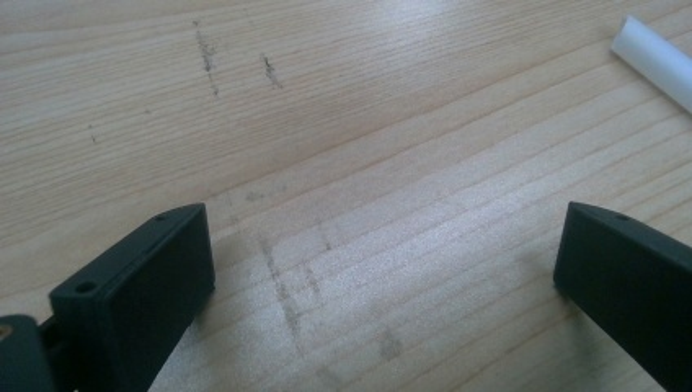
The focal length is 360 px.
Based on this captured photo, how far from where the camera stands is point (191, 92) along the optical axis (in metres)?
0.127

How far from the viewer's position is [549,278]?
0.098 meters

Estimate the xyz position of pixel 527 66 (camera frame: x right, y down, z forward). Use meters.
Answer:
(0.068, -0.048, 0.131)

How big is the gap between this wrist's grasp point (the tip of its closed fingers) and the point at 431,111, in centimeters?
4.3

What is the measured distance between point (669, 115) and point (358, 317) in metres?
0.127

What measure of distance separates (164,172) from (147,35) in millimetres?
65

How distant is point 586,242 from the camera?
7.5 centimetres

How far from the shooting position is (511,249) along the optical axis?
10.1 cm

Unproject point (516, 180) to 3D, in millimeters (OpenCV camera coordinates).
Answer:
(53, -5, 111)

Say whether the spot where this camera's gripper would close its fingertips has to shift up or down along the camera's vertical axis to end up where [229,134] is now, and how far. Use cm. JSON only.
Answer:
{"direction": "up", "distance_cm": 2.8}

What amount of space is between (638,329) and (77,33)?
19.9cm

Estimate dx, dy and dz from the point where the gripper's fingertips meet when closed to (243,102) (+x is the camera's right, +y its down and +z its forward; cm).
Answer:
(-4.6, -4.1, 1.1)

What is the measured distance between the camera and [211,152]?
0.116 m

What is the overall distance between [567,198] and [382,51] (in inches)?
3.22

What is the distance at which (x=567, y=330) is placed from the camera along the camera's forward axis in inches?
3.62

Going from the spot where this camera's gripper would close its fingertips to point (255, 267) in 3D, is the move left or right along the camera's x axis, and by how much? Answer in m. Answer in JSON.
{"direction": "left", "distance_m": 0.035}

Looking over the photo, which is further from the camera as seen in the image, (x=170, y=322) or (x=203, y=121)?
(x=203, y=121)

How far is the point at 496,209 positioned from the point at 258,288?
0.240ft

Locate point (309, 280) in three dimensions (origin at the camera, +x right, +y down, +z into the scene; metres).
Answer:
(-0.010, 0.023, 0.098)

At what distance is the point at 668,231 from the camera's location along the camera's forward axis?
0.103 meters

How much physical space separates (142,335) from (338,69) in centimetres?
10.5

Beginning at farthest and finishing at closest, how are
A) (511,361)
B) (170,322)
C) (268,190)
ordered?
1. (268,190)
2. (511,361)
3. (170,322)

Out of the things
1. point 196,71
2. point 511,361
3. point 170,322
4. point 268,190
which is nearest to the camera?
point 170,322

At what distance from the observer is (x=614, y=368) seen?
8.8 centimetres

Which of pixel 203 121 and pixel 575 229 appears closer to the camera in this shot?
pixel 575 229

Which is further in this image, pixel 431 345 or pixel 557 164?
pixel 557 164

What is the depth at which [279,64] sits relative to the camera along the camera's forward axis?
13.2 centimetres
